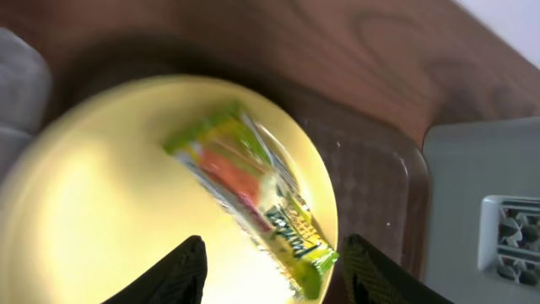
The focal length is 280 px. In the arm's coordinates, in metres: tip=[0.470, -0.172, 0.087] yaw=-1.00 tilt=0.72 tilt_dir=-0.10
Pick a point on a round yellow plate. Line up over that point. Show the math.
Round yellow plate: at (93, 186)
Spot straight below the gripper: (204, 216)
Gap right in the image ≈ -0.060 m
Gap up in the image ≈ 0.019 m
Image right, in the arm's axes = (cos(yaw), sin(yaw)) = (cos(-1.00), sin(-1.00)) = (0.540, -0.841)
Image up, in the arm's axes = (-sin(yaw), cos(yaw)) = (0.841, 0.540)
Move = gap right × image right + gap up × image up = -0.060 × (0.540, -0.841) + 0.019 × (0.841, 0.540) = (-0.016, 0.061) m
Goal = tip + move = (0.470, -0.172) + (-0.016, 0.061) = (0.454, -0.111) m
Distance to move = √((-0.016)² + 0.061²) = 0.063 m
Lined up already (within 0.02 m)? 0.063 ≥ 0.02, so no
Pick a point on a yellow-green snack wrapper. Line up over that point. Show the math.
Yellow-green snack wrapper: at (252, 198)
Spot straight below the gripper: (204, 216)
Gap right in the image ≈ 0.027 m
Gap up in the image ≈ 0.011 m
Image right, in the arm's axes = (cos(yaw), sin(yaw)) = (cos(-1.00), sin(-1.00)) = (0.540, -0.841)
Image up, in the arm's axes = (-sin(yaw), cos(yaw)) = (0.841, 0.540)
Move = gap right × image right + gap up × image up = 0.027 × (0.540, -0.841) + 0.011 × (0.841, 0.540) = (0.024, -0.017) m
Goal = tip + move = (0.470, -0.172) + (0.024, -0.017) = (0.494, -0.189) m
Distance to move = √(0.024² + (-0.017)²) = 0.029 m
Lined up already (within 0.02 m)? 0.029 ≥ 0.02, so no
